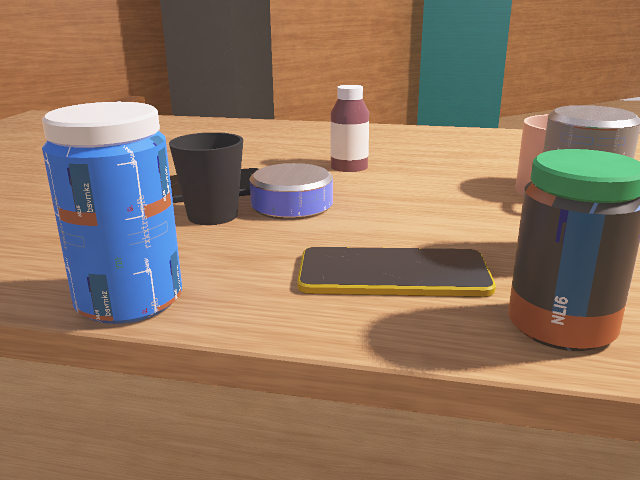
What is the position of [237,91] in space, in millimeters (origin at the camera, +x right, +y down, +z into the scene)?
(-338, -609, 2483)

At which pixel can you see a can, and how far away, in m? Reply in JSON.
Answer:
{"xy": [291, 191], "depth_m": 0.580}

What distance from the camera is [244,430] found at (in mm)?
1276

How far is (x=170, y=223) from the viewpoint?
0.419 metres

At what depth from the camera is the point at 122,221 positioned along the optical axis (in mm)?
386

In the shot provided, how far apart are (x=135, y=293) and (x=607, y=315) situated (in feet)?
0.991

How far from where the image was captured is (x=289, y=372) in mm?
383

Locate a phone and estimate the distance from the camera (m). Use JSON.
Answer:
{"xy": [395, 272], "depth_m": 0.470}

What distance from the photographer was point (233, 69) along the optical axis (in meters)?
2.433

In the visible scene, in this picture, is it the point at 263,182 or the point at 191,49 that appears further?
the point at 191,49

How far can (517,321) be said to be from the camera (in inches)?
15.66

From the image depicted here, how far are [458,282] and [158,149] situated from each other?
0.772 feet

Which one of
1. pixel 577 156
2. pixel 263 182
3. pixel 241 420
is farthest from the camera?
pixel 241 420

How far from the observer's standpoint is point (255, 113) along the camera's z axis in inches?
107.48

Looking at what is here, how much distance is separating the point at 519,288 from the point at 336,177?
0.362 m

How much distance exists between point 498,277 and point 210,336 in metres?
0.229

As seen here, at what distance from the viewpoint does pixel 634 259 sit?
0.365 m

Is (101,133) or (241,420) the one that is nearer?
(101,133)

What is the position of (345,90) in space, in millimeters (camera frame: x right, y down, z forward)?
(30, -175, 709)
